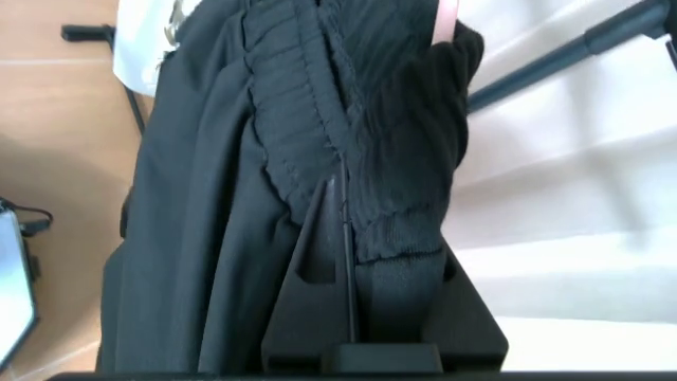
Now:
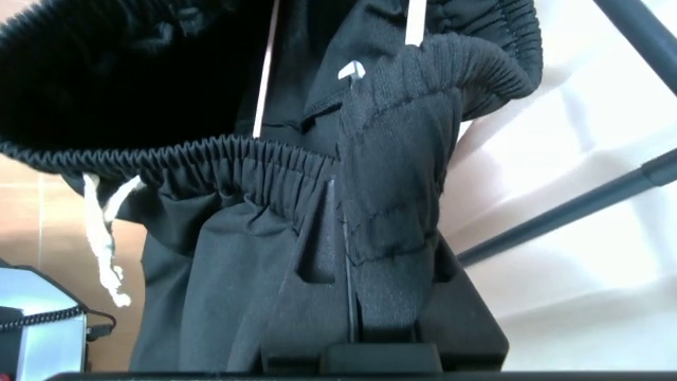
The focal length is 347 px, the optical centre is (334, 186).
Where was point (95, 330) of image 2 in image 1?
[30, 226]
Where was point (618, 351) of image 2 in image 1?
[530, 214]
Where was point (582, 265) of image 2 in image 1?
[514, 140]
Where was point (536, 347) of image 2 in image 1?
[465, 215]
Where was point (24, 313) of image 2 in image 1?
out of view
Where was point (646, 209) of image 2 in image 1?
[579, 83]
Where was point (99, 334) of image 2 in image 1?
[37, 230]
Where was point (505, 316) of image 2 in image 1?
hidden
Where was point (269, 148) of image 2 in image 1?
moved
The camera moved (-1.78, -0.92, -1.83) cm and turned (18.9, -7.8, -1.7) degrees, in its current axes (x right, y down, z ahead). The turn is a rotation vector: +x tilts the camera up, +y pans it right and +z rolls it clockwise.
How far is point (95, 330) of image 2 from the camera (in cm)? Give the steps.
In image 1: (30, 226)
Lens distortion: small
Corrected for the turn = (30, 226) rotated by (-18.9, 7.8, 1.7) degrees = (81, 331)
Parallax in x = 81 - 95 = -14 px
Pixels from centre = 81 - 334 = -253 px
Depth = (focal length * move right - pixels from centre * move ahead) / parallax = (347 * (-1.78) - (-253) * (-1.83)) / (-14) = (-617.66 - 462.99) / (-14) = -1080.65 / (-14) = 77.2 cm
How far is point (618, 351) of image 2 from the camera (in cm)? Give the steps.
In image 1: (530, 214)
Lens distortion: small
Corrected for the turn = (530, 214) rotated by (-18.9, 7.8, 1.7) degrees = (619, 355)
Parallax in y = 355 - 351 = 4 px, too small to triangulate
Estimated depth: about 52.0 cm
